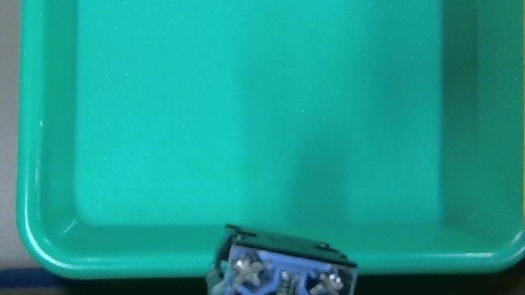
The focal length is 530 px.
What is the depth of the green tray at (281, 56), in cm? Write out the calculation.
True span ~ 23.8 cm
Edge pixels: (22, 78), (521, 78)
Span in the image = 521 - 22 = 499 px
Distance from the camera = focal length * true span / span in the image = 530 * 23.8 / 499 = 25.3 cm
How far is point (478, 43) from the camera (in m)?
0.280
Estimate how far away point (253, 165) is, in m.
0.271
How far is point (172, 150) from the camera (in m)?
0.267
